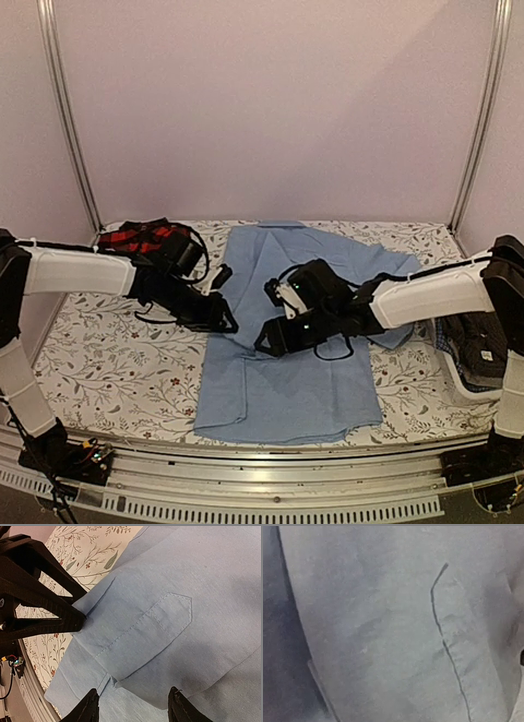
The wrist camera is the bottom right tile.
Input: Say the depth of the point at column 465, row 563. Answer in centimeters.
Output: roughly 16.4 centimeters
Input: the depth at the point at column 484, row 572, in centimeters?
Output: roughly 17.1 centimeters
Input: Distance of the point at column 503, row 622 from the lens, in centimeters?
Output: roughly 17.7 centimeters
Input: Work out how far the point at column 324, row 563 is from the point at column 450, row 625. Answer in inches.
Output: roughly 2.9 inches
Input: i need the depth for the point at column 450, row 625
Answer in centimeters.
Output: roughly 15.5 centimeters
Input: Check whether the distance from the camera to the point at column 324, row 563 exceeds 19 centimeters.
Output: no
